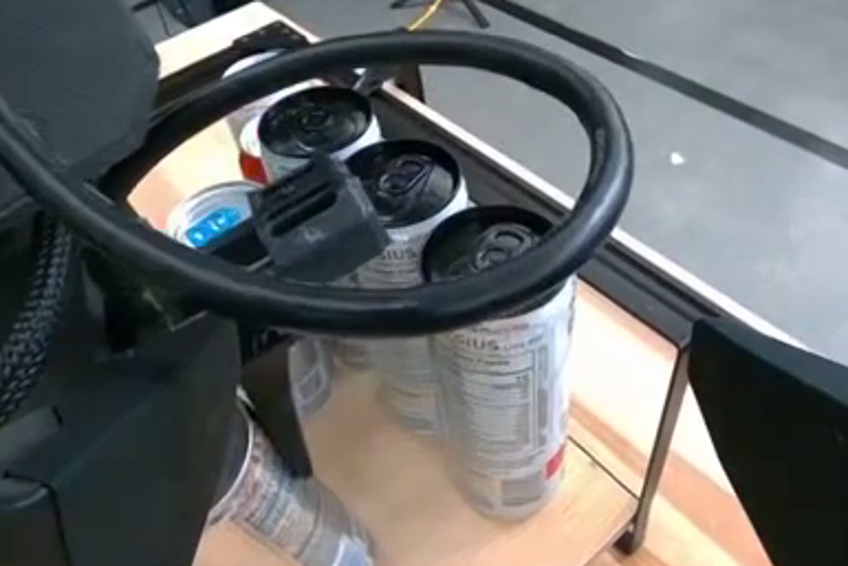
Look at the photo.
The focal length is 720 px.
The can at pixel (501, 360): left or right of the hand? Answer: right
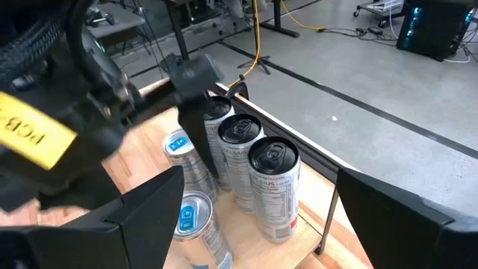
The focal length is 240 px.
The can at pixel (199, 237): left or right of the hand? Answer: left
